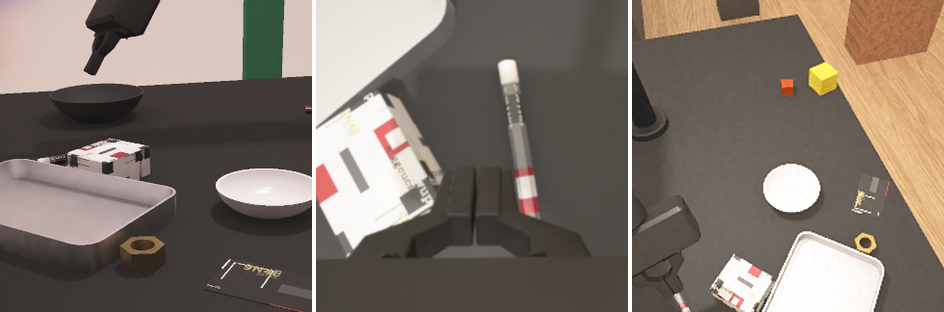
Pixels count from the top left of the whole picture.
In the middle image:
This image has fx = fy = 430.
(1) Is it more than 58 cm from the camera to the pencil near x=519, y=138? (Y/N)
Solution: N
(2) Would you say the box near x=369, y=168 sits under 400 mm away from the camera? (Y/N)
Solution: Y
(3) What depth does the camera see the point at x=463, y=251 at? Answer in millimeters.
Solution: 272
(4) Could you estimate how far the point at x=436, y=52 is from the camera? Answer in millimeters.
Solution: 282
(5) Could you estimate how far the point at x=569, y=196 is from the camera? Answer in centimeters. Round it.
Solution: 26
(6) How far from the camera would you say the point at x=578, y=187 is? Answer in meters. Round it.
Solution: 0.26
